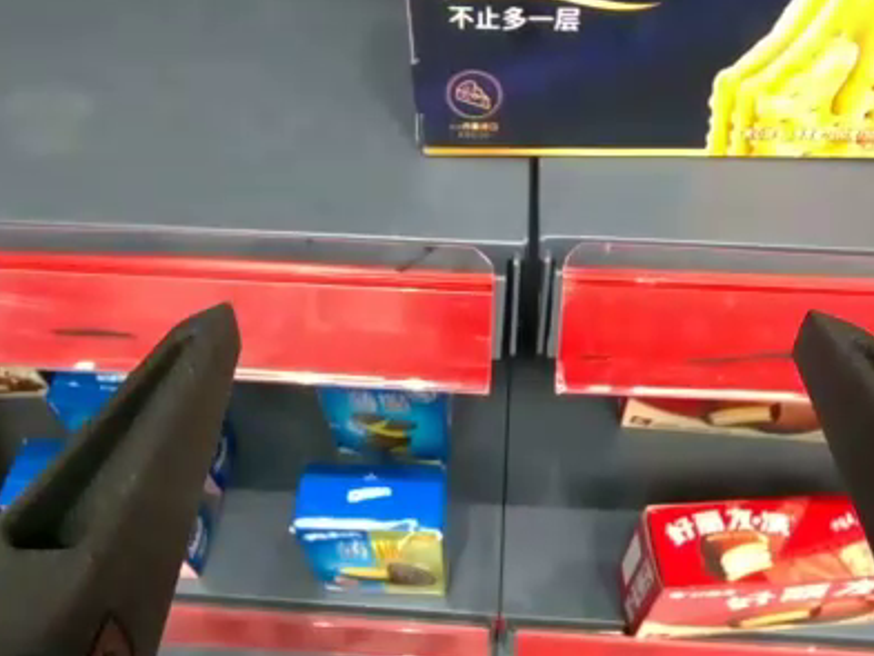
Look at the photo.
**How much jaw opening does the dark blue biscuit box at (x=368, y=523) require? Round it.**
10 centimetres

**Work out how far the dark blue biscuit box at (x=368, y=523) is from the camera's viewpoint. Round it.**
47 centimetres

